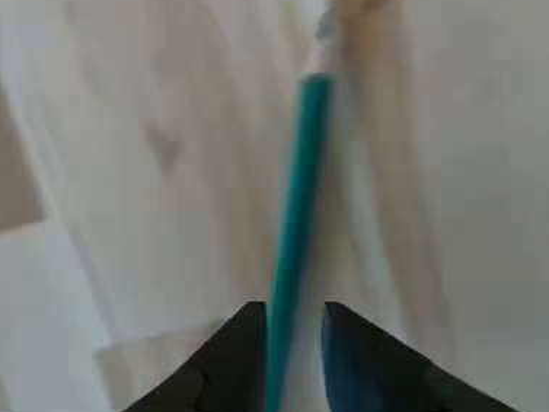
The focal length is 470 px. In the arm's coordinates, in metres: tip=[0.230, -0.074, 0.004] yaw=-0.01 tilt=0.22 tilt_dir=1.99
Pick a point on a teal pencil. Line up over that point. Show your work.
Teal pencil: pixel (318, 72)
Where the gripper would land: (301, 306)
Error right in the image ≈ 0.003 m
Error up in the image ≈ 0.060 m
Image right, in the arm's axes = (cos(yaw), sin(yaw)) = (cos(-0.01), sin(-0.01)) = (1.000, -0.010)
Image up, in the arm's axes = (-sin(yaw), cos(yaw)) = (0.010, 1.000)
Move = error right * image right + error up * image up = 0.003 * (1.000, -0.010) + 0.060 * (0.010, 1.000) = (0.004, 0.060) m
New position = tip + move = (0.230, -0.074) + (0.004, 0.060) = (0.234, -0.014) m
Distance to move = sqrt(0.004^2 + 0.060^2) = 0.060 m
Lined up before the move (within 0.02 m)? 0.060 >= 0.02, so no
